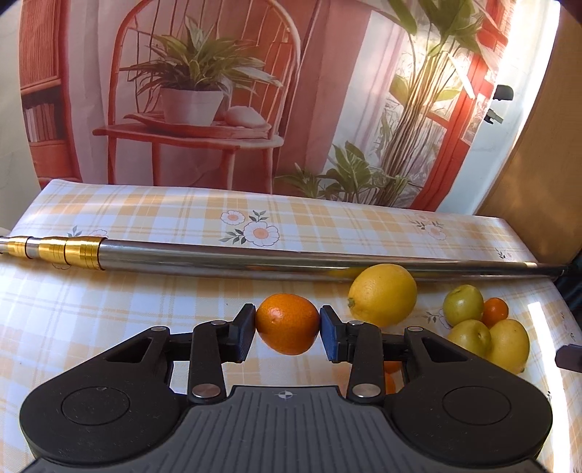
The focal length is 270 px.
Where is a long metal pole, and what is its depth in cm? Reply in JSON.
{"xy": [86, 251], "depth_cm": 19.4}
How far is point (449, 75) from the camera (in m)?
0.456
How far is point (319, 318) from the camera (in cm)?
14.1
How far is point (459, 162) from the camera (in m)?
0.619
